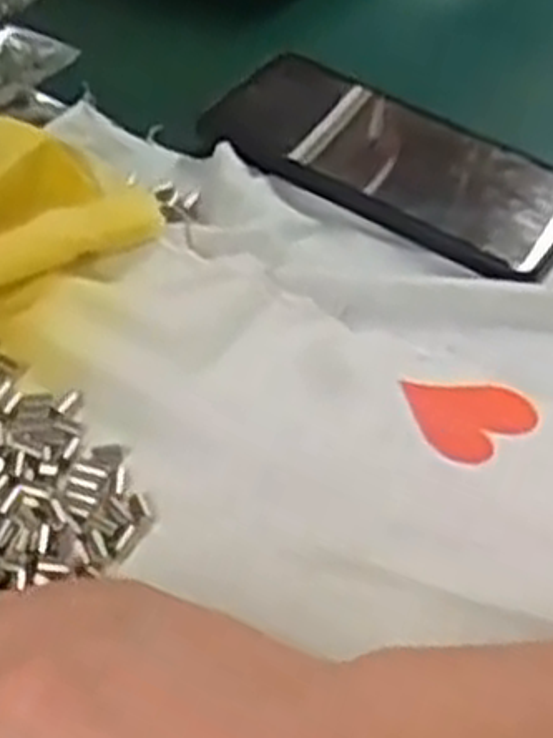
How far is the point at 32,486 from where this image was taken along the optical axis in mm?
382

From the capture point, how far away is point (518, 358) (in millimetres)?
454

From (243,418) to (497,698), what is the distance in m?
0.161

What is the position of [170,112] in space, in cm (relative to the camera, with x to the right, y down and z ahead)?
(-6.2, -14.8, 69.7)

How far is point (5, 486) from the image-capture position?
0.378 metres

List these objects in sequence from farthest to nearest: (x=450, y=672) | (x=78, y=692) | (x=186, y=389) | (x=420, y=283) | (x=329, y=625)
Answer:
(x=420, y=283), (x=186, y=389), (x=329, y=625), (x=450, y=672), (x=78, y=692)

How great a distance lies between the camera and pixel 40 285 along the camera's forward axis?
0.441 m

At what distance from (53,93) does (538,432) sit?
257 millimetres

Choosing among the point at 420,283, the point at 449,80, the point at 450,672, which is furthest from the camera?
the point at 449,80

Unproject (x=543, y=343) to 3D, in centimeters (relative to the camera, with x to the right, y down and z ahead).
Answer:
(10.0, -1.0, 46.3)

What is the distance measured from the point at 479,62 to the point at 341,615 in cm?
40.9

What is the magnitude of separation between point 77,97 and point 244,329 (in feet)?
0.502

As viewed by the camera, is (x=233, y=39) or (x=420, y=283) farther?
(x=233, y=39)

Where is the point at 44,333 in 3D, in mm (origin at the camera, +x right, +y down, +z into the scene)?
(-83, -13, 430)

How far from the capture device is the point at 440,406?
435 millimetres

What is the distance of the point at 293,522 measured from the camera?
38.6cm

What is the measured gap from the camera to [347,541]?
0.382 meters

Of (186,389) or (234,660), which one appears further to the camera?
(186,389)

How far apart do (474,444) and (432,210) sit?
0.124m

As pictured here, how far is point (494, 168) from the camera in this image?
0.529m

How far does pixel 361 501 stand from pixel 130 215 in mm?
152

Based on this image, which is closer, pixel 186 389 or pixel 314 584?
pixel 314 584

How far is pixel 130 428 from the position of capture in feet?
1.342
